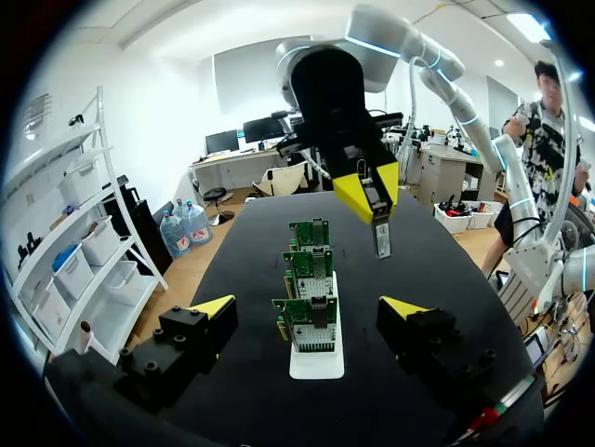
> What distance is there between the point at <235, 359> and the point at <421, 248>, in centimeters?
Roughly 48.0 centimeters
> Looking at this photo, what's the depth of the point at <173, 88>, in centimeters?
Roughly 175.3 centimeters
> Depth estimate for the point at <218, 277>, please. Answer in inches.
Roughly 16.8 inches
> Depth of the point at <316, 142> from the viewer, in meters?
Roughly 0.181 meters
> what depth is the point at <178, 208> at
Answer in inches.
Roughly 70.9 inches
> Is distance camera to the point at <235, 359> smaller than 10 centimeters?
Nope
